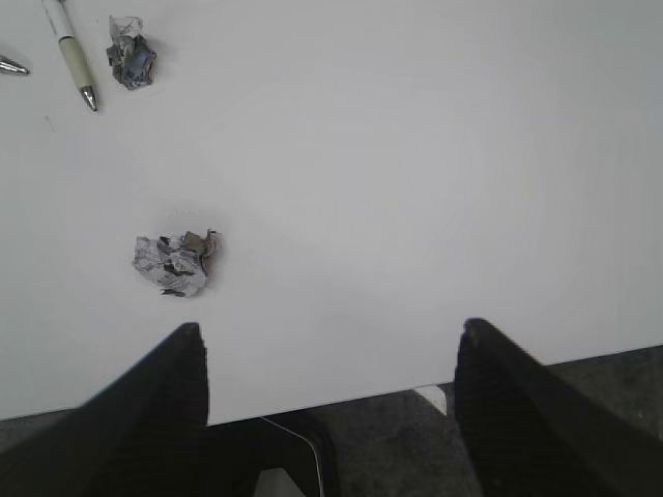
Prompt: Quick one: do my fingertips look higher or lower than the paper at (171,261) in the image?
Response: lower

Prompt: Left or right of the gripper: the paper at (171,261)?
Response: left

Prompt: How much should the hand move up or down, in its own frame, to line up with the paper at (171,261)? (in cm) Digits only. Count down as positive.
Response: 7

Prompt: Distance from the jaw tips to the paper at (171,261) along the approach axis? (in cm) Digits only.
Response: 18

